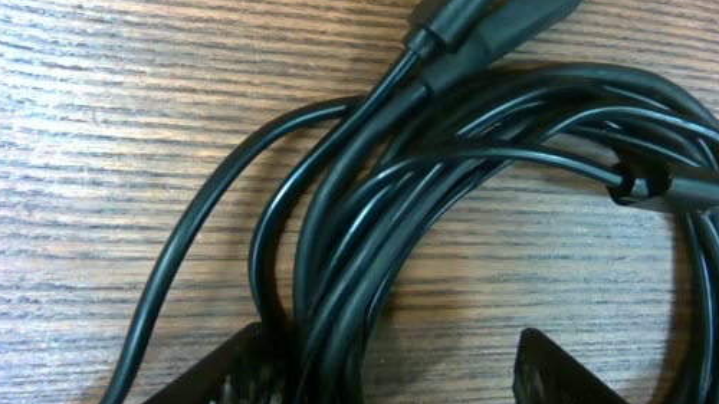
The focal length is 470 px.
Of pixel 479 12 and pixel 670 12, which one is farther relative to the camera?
pixel 670 12

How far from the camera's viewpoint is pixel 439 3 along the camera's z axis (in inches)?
3.19

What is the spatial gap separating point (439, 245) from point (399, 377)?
0.107 feet

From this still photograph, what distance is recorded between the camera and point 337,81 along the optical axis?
0.312 ft

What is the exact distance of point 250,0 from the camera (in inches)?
3.55

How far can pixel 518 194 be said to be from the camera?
4.14 inches

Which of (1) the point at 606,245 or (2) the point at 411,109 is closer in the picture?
(2) the point at 411,109

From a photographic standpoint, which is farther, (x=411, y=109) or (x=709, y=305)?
(x=709, y=305)

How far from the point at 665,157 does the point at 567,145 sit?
0.02 m

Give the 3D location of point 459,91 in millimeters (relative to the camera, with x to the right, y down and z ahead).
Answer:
(20, -22, 92)

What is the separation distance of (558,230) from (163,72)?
3.63 inches

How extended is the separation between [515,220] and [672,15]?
0.06 m

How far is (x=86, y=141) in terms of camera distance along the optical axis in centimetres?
9.1

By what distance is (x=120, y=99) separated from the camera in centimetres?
9.1

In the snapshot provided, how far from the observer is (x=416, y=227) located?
93 millimetres

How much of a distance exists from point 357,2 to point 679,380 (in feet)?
0.41

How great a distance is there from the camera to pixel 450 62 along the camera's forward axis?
0.279 ft

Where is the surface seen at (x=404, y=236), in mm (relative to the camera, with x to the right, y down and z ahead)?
(9, 7, 92)

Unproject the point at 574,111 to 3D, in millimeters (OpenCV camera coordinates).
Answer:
(45, -19, 92)

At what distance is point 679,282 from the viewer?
11.6 centimetres

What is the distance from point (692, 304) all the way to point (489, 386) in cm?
6.0
